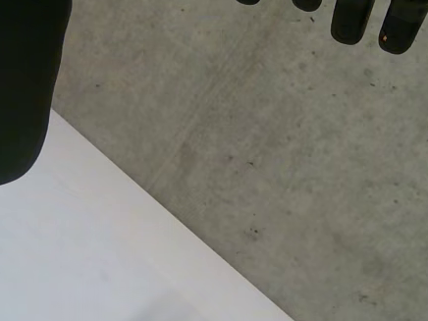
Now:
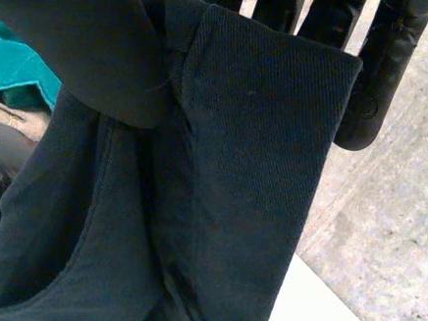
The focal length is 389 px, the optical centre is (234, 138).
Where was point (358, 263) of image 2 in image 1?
[203, 191]
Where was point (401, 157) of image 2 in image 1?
[238, 84]
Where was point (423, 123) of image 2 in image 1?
[256, 49]
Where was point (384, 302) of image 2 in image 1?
[226, 223]
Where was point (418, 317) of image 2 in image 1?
[256, 232]
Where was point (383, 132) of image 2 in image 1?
[221, 60]
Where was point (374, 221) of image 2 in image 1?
[215, 148]
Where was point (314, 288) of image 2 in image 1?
[160, 218]
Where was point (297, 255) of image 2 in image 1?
[146, 190]
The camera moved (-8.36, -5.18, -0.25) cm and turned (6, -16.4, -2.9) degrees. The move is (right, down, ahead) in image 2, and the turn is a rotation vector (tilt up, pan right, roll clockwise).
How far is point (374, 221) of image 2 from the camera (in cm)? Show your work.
Same point in image 1: (215, 148)
Lens distortion: small
Without the rotation = (215, 148) rotated by (-6, 16.4, 2.9) degrees = (327, 192)
Disparity in x = 327 − 374 = -47 px
Pixels from centre = 327 − 234 = 93 px
Depth = (focal length × move right − pixels from centre × move ahead) / disparity = (389 × (-8.36) − 93 × (-0.25)) / (-47) = (-3252.04 − (-23.25)) / (-47) = -3228.79 / (-47) = 68.7 cm
